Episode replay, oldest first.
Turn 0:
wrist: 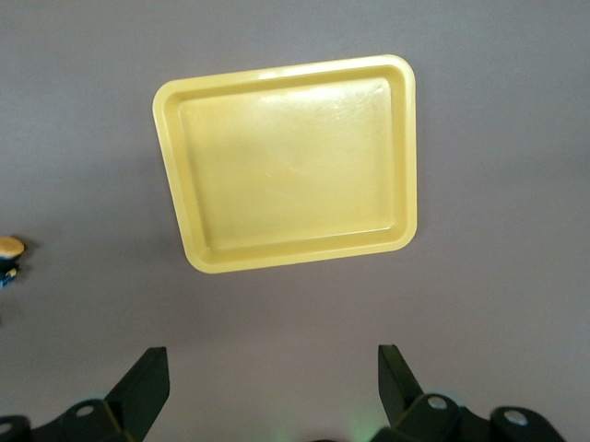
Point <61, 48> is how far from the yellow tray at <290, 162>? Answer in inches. Approx. 12.7 inches.
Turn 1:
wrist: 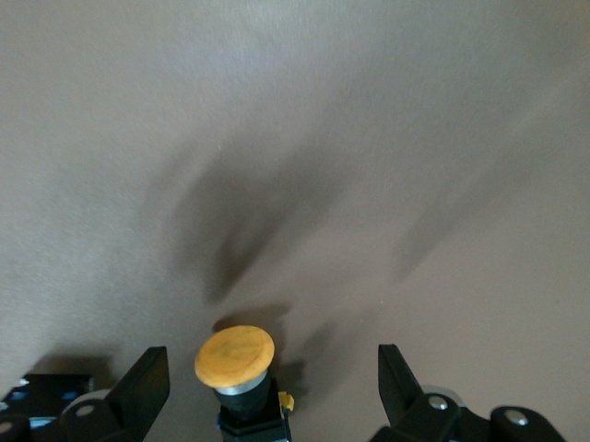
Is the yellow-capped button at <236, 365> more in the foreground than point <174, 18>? No.
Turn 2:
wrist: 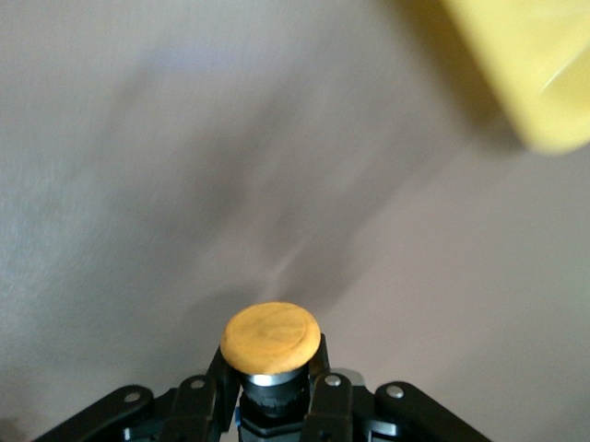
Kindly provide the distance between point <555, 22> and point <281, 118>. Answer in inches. Approx. 5.8 inches.
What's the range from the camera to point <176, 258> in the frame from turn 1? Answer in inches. Approx. 6.9 inches.
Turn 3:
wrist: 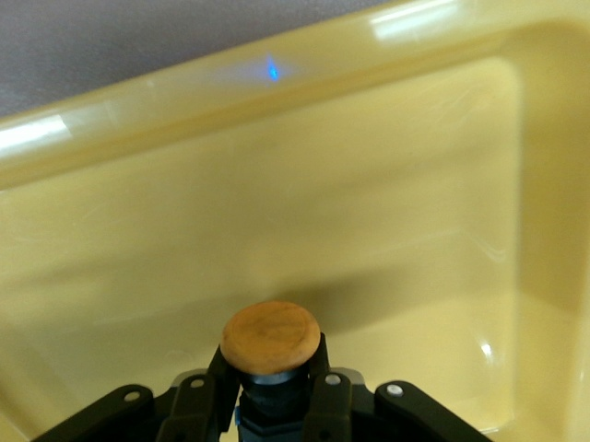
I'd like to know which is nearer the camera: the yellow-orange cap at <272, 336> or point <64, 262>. The yellow-orange cap at <272, 336>.
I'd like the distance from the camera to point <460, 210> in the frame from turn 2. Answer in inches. Approx. 8.5 inches.
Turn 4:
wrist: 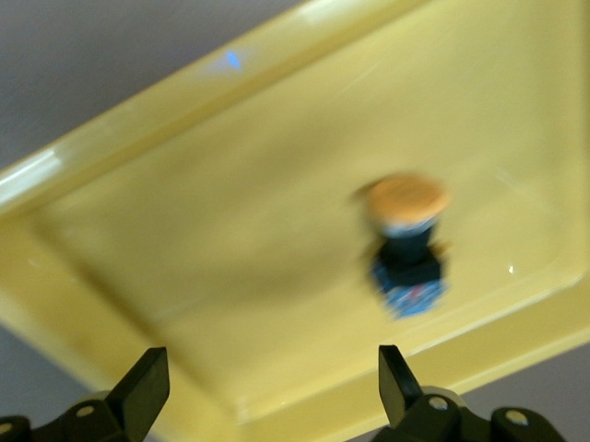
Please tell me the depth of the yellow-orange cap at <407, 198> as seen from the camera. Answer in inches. Approx. 7.1 inches.
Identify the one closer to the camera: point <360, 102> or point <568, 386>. Point <360, 102>.
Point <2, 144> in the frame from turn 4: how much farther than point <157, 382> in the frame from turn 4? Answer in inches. Approx. 0.8 inches.
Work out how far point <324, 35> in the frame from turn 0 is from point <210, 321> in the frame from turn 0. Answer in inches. Approx. 17.8 inches.
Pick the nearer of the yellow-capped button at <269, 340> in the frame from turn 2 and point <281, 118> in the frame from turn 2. The yellow-capped button at <269, 340> in the frame from turn 2.
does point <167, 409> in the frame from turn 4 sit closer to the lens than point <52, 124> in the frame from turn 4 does No.
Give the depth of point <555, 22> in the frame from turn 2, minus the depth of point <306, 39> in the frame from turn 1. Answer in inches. 1.1 inches.
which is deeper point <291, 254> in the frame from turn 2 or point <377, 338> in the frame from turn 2 Point <377, 338> in the frame from turn 2.
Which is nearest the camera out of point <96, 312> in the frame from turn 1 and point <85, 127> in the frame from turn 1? Point <85, 127> in the frame from turn 1.
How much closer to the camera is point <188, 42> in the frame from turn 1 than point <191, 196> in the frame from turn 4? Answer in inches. 1.5 inches.
